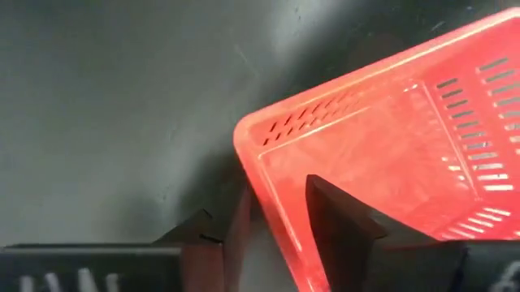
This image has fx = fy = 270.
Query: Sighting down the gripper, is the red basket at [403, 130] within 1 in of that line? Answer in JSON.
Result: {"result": false}
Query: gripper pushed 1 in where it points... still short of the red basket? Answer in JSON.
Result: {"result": true}
